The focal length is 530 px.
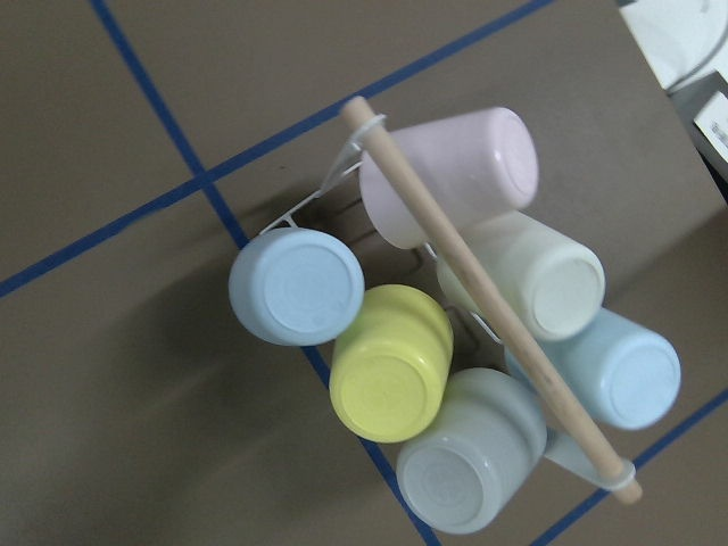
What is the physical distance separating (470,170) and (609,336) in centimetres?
12.0

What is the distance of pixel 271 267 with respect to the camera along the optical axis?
25.8cm

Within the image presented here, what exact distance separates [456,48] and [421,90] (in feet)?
0.17

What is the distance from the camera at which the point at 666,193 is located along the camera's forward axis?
486 millimetres

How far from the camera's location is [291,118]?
423mm

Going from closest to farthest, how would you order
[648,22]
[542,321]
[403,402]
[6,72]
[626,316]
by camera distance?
[403,402] < [542,321] < [6,72] < [626,316] < [648,22]

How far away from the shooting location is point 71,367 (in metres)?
0.38

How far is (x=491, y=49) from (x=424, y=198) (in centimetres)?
27.4

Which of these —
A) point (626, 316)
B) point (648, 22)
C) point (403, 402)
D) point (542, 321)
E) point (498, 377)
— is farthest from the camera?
point (648, 22)

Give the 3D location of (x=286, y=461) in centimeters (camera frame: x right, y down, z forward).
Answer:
(-6.1, 14.6, 40.4)

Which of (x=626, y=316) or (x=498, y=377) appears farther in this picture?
(x=626, y=316)

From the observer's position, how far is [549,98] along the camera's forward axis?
0.47m

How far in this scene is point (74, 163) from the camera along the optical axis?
389 millimetres

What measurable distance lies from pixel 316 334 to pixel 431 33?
1.022 ft

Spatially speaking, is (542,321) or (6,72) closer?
(542,321)

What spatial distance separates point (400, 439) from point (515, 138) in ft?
0.56

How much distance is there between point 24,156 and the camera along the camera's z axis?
1.256ft

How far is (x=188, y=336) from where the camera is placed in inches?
15.59

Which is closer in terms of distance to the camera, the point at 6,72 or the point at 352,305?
the point at 352,305

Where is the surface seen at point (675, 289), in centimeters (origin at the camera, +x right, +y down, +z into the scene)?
(28.3, 1.7, 48.1)

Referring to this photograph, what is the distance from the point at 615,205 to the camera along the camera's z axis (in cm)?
47.5

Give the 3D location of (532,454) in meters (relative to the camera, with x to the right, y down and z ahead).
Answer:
(0.093, 0.102, 0.292)

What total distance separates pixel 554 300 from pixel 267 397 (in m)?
0.23
